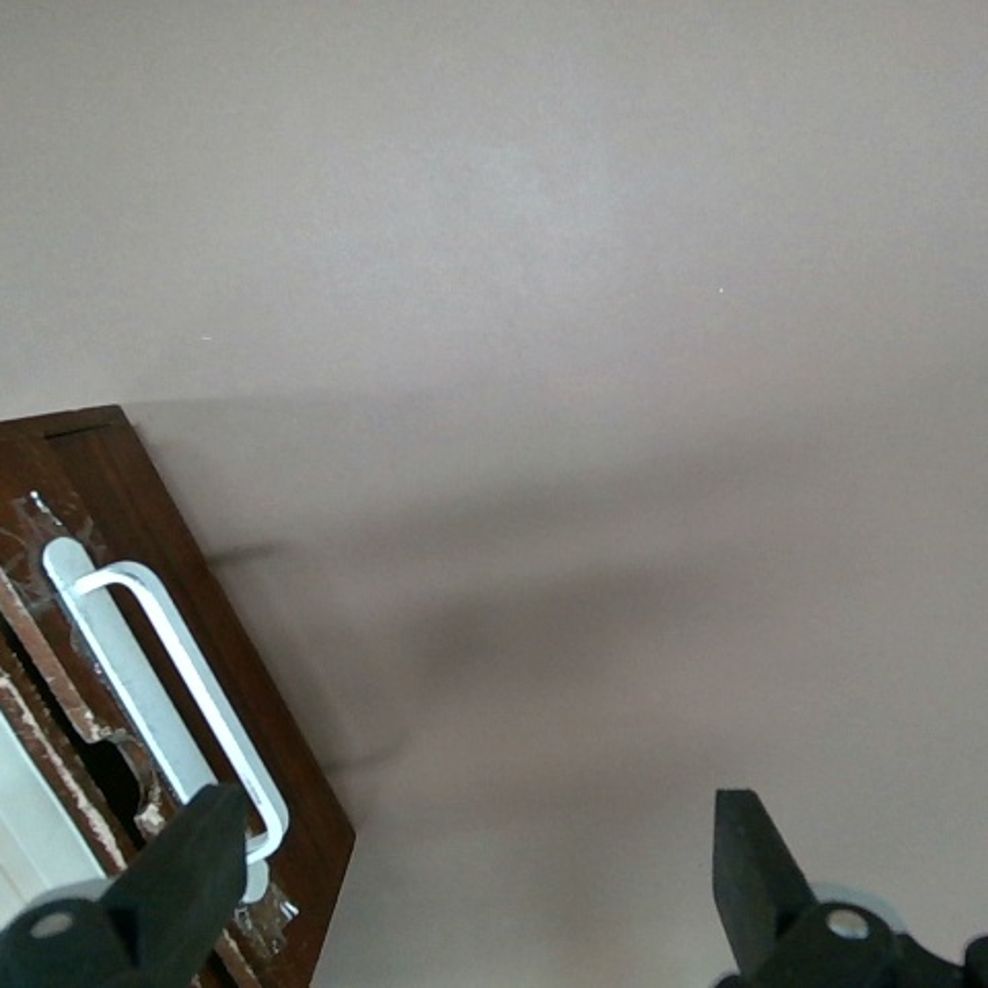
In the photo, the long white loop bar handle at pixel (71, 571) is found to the left of the gripper.
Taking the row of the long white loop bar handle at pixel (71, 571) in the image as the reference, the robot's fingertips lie below it.
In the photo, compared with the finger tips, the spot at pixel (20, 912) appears lower.
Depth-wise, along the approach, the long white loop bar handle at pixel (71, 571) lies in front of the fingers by 24.2 centimeters.
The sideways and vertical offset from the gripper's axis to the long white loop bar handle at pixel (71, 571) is 22.2 centimeters left and 2.1 centimeters down.
